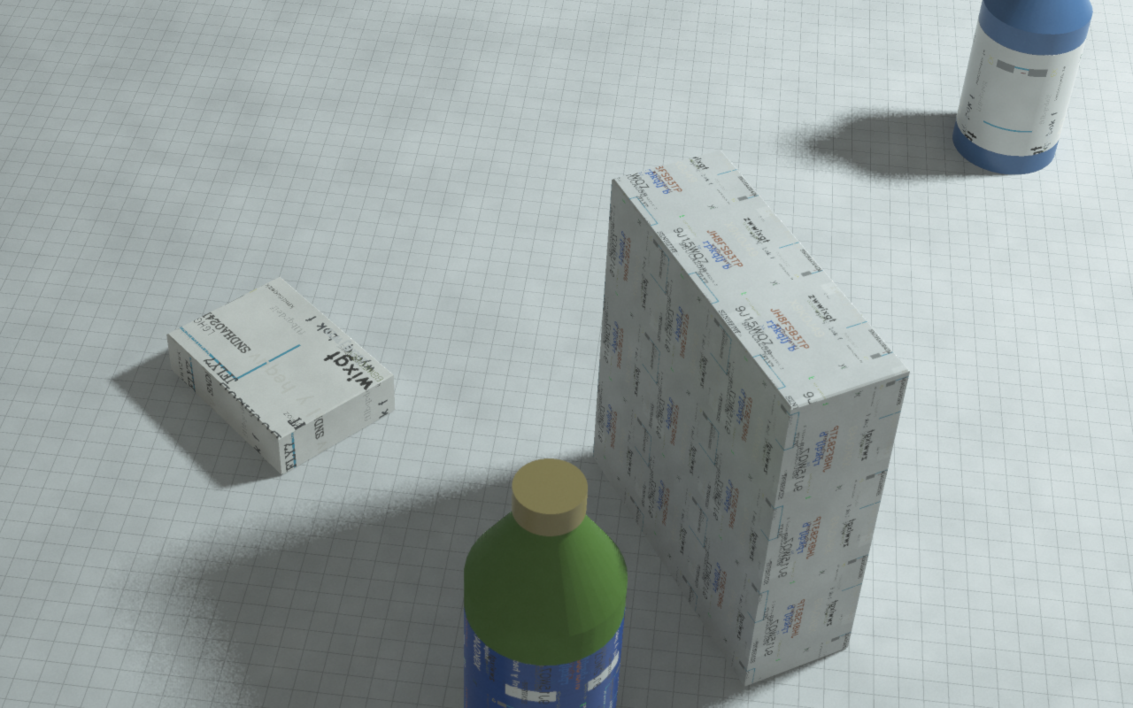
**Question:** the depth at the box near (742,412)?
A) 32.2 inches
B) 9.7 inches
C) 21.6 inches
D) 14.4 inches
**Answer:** A

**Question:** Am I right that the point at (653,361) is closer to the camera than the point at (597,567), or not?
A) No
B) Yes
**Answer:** A

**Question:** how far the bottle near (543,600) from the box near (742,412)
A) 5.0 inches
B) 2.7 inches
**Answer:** A

